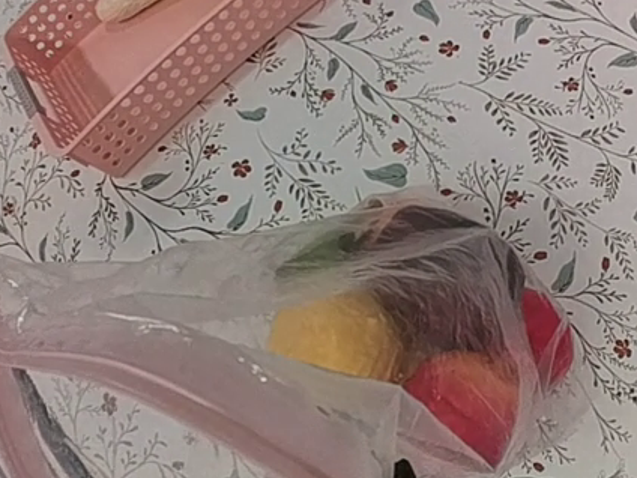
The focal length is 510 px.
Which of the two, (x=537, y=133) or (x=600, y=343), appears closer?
(x=600, y=343)

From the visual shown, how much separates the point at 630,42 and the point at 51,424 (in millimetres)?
615

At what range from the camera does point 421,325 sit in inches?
9.66

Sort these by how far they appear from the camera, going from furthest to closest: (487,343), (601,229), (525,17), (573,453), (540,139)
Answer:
1. (525,17)
2. (540,139)
3. (601,229)
4. (573,453)
5. (487,343)

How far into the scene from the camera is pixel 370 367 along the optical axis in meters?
0.238

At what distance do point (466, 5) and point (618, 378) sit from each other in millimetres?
334

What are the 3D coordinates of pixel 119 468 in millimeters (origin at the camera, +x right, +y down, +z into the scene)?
(-169, 189, 378)

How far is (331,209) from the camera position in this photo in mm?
389

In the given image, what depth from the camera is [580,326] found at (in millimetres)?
324

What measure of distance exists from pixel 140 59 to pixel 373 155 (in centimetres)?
26.4

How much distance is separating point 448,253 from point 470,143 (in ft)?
0.460

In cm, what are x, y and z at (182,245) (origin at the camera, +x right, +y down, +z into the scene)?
(-10.9, 0.6, 40.0)

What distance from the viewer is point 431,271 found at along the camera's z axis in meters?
0.263

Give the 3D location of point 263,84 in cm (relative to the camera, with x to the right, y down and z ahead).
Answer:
(-4.9, -13.3, 43.2)

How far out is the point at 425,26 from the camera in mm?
412

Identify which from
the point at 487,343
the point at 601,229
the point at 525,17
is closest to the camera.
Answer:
the point at 487,343

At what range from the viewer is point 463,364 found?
9.14 inches

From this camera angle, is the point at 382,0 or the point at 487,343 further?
the point at 382,0

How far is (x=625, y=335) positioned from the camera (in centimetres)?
31.4

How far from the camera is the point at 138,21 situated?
489 mm

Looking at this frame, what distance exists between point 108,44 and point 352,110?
0.286 meters

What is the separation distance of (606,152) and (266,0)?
0.303 m

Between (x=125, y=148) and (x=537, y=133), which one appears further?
(x=125, y=148)
